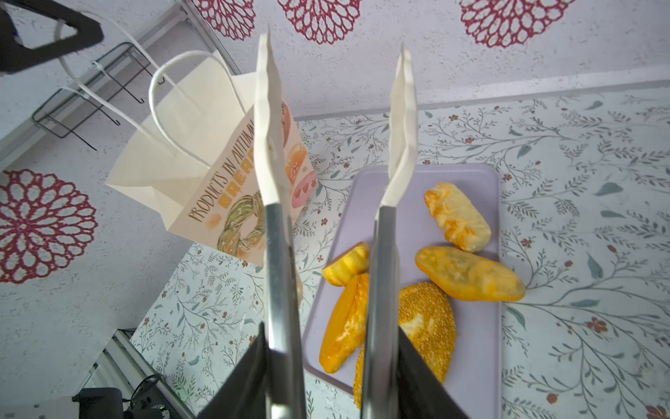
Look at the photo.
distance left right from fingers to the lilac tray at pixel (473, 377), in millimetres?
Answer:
The left/right gap between the gripper fingers and the lilac tray at pixel (473, 377) measures 172 mm to the right.
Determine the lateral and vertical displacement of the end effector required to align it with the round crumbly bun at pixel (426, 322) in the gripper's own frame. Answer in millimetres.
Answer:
To line the gripper up with the round crumbly bun at pixel (426, 322) in its own frame, it should move 118 mm to the right and 163 mm down.
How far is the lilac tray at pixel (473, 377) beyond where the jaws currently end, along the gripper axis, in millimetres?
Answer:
The approach-axis offset between the TCP and the lilac tray at pixel (473, 377) is 100 mm.
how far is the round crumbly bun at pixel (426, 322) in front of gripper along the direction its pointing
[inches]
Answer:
Projected onto the approach axis, the distance from the fingertips to the round crumbly bun at pixel (426, 322) comes to 5.2 in.
